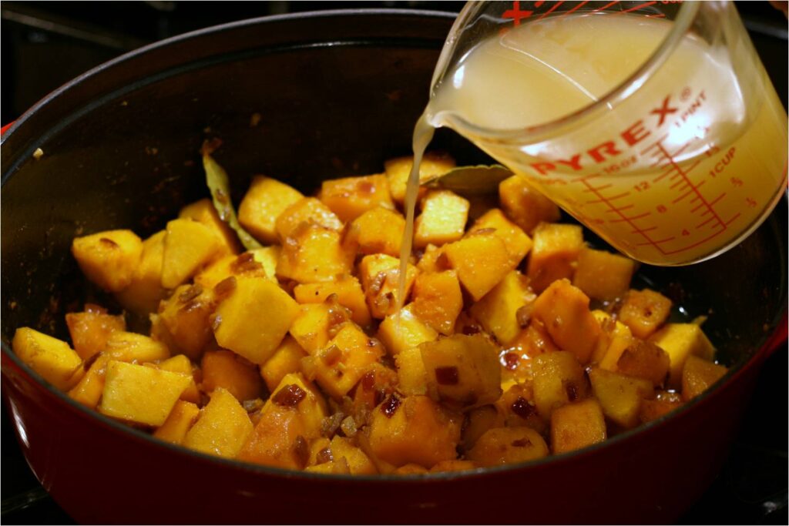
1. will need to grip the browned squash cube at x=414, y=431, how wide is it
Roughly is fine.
3cm.
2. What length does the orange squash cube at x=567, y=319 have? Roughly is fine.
3cm.
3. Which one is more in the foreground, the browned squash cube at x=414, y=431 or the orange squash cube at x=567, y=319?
The browned squash cube.
